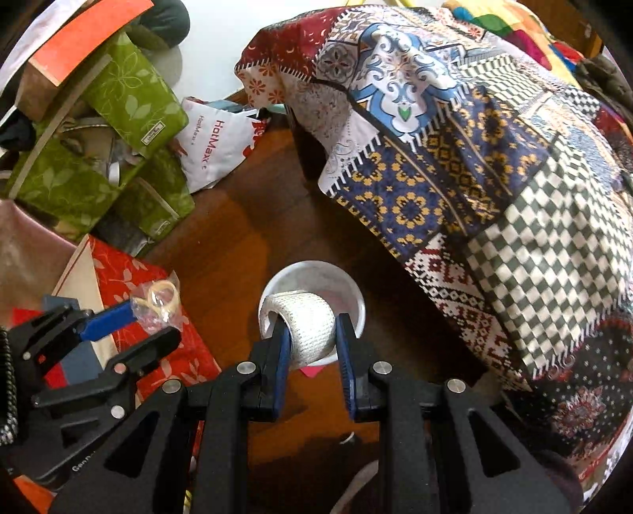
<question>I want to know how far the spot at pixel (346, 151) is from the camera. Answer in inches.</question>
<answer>9.5</answer>
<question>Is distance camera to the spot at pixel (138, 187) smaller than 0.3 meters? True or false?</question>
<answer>False.</answer>
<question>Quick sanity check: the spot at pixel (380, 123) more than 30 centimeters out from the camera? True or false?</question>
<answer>False.</answer>
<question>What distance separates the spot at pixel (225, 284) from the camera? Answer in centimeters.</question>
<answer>65.7</answer>
